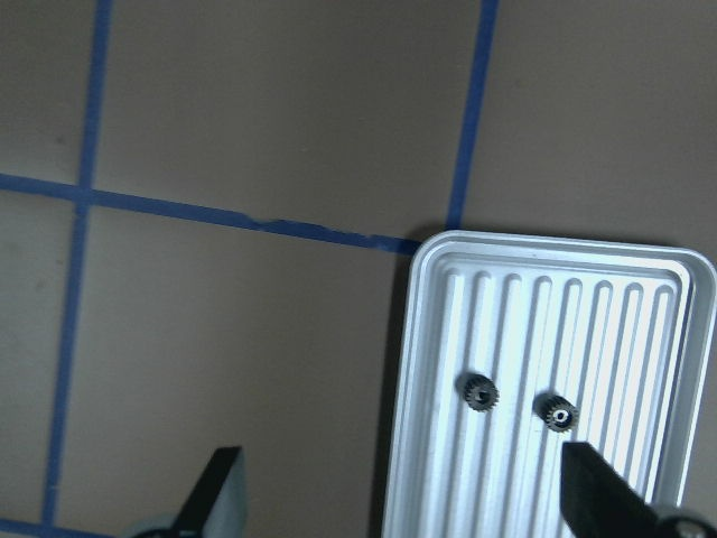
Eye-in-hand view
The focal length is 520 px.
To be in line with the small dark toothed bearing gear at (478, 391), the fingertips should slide 2.5 in to the right.
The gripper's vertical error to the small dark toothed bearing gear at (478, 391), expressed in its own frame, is 1.5 in down.
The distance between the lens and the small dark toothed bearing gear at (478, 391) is 13.4 in.
